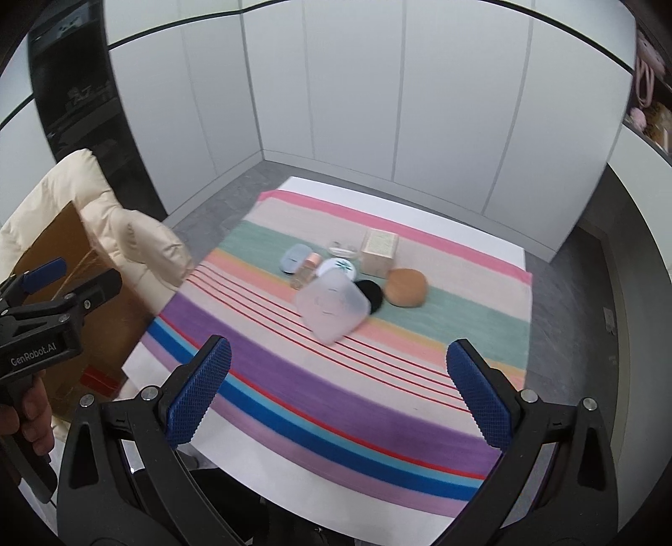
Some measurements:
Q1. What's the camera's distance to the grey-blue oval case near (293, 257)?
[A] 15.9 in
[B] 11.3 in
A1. [A]

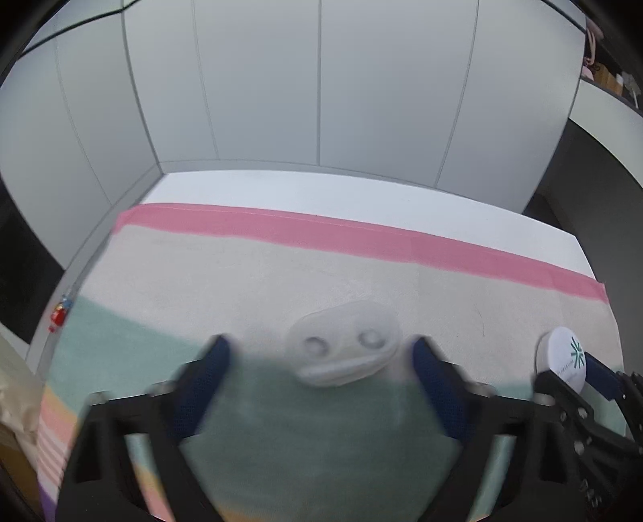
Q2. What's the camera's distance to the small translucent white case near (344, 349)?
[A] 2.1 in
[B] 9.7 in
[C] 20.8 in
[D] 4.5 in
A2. [D]

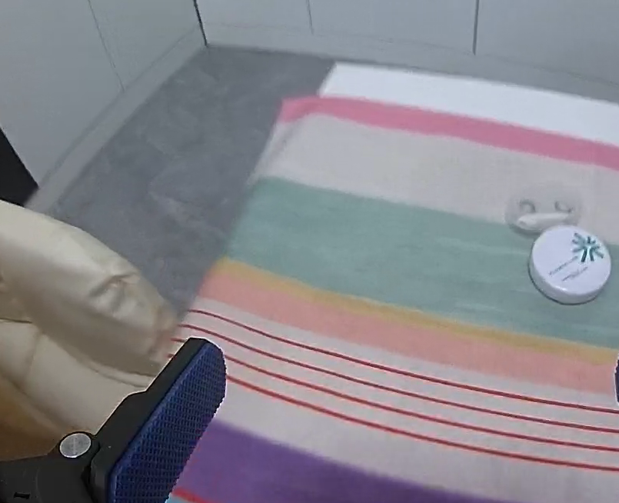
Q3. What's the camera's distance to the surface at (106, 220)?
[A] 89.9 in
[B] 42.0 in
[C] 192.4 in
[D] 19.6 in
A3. [B]

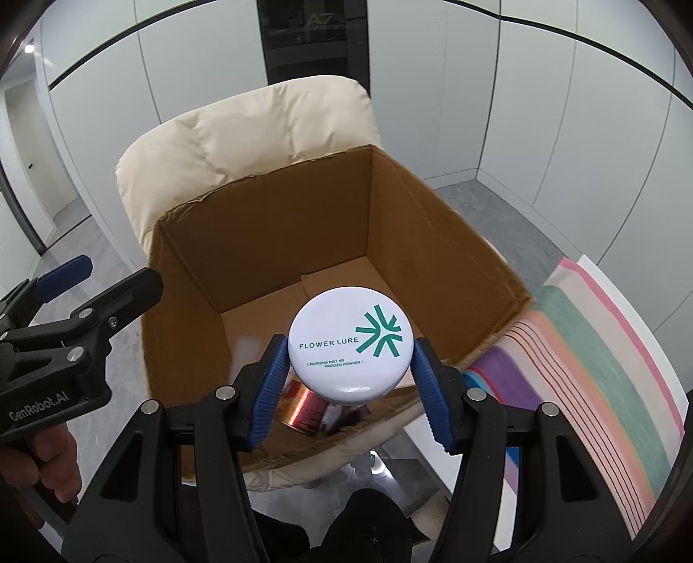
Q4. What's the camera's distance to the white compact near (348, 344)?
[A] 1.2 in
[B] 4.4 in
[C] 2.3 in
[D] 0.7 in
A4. [B]

